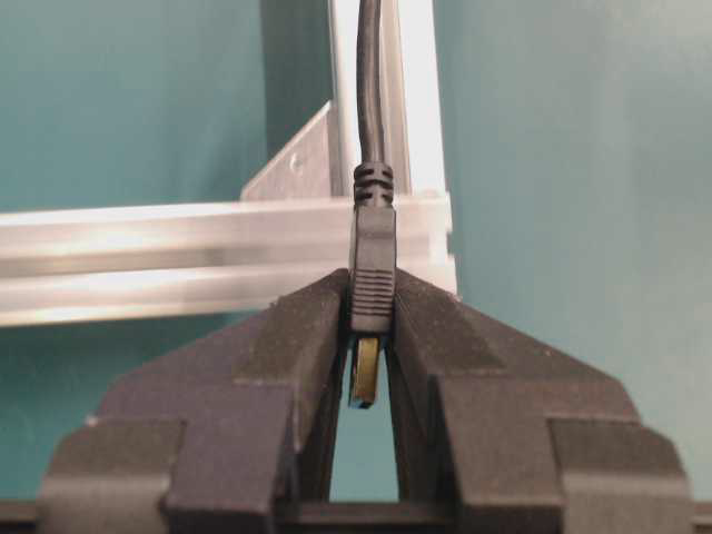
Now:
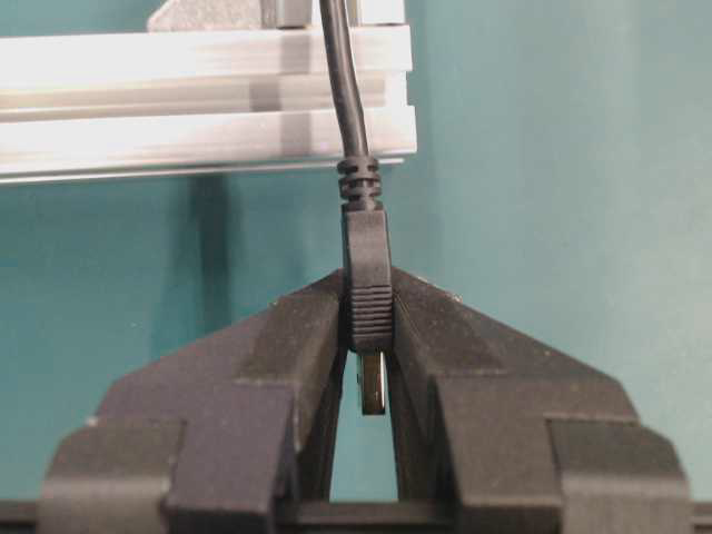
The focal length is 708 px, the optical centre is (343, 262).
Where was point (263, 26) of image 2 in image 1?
[332, 194]
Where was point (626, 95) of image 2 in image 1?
[628, 236]
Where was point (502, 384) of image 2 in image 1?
on the gripper
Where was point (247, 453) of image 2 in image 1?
on the gripper
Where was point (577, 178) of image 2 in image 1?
[589, 306]
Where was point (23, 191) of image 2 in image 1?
[131, 321]
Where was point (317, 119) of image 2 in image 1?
hidden
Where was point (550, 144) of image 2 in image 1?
[565, 278]
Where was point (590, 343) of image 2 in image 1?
hidden
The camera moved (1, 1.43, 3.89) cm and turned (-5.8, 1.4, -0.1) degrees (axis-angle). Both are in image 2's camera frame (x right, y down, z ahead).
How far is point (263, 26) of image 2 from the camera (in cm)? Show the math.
Same point in image 1: (332, 194)
Lens distortion: small
With the camera's turn undone = (332, 194) rotated by (5.8, -1.4, 0.1) degrees = (315, 121)
Shift in y = 121 - 26 = 95 px
Pixels from centre = 121 - 262 = -141 px
Depth = (focal length * move down - pixels from centre * move ahead) / shift = (708 * 1.43 - (-141) * 3.89) / 95 = (1012.44 - (-548.49)) / 95 = 1560.93 / 95 = 16.4 cm
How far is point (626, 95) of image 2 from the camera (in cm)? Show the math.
Same point in image 1: (628, 236)
Lens distortion: small
With the camera's turn undone = (628, 236) rotated by (5.8, -1.4, 0.1) degrees = (611, 165)
Shift in y = 165 - 95 = 70 px
Pixels from centre = 165 - 262 = -97 px
Depth = (focal length * move down - pixels from centre * move ahead) / shift = (708 * 1.43 - (-97) * 3.89) / 70 = (1012.44 - (-377.33)) / 70 = 1389.77 / 70 = 19.9 cm
